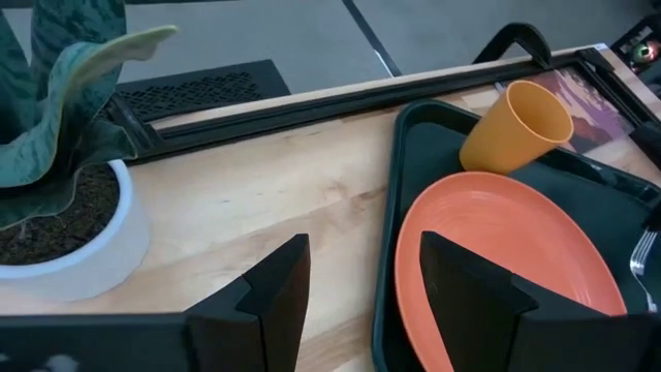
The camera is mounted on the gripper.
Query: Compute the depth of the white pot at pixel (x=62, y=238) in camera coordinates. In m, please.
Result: Roughly 0.189m.
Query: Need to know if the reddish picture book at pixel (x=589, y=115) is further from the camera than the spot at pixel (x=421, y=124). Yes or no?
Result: Yes
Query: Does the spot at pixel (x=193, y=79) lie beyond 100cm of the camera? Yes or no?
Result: No
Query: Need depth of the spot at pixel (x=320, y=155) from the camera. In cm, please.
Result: Roughly 35.8cm from the viewpoint.
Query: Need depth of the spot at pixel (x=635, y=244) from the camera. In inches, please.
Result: About 17.4in from the camera.
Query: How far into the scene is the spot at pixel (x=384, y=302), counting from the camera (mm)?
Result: About 282mm from the camera.
